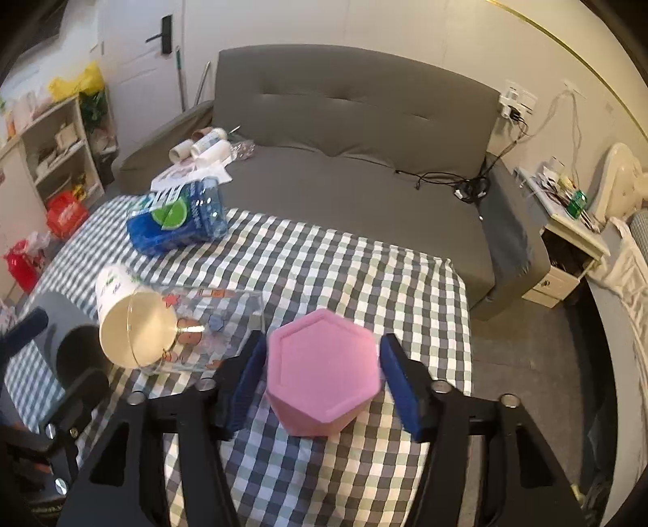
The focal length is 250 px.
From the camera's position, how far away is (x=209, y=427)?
0.06 m

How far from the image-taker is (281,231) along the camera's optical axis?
28.7 cm

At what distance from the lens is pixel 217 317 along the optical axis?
5.83 inches

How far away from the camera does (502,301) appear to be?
0.58 metres

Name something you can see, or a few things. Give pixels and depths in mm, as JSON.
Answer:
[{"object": "pink hexagonal cup", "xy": [324, 372], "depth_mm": 98}]

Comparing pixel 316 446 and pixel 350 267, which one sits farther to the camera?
pixel 350 267

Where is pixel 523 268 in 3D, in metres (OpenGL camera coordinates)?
(0.501, 0.008, -0.477)

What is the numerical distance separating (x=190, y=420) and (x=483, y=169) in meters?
1.06

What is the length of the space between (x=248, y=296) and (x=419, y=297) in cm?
17.1

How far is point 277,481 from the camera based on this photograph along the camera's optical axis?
129 mm

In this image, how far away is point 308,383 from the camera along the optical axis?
0.09 m

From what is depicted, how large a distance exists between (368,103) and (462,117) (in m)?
0.35

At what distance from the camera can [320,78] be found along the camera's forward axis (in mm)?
725

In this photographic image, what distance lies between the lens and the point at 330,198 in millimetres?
703

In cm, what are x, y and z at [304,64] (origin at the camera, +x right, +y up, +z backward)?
(-7.1, 78.0, -69.6)

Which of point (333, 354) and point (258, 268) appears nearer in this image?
point (333, 354)

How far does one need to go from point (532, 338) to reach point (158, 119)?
230.3 cm
